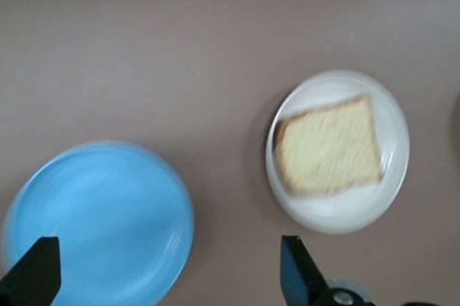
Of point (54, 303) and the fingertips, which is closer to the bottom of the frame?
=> Point (54, 303).
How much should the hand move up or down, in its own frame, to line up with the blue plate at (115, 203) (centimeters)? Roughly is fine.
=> Down 8 cm.
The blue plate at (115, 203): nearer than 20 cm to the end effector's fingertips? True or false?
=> False.
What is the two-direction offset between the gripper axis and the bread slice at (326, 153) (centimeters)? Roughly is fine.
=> Right 17 cm / down 3 cm.
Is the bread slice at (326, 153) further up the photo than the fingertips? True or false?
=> True.
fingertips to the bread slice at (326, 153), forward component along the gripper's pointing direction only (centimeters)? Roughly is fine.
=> 31 cm.
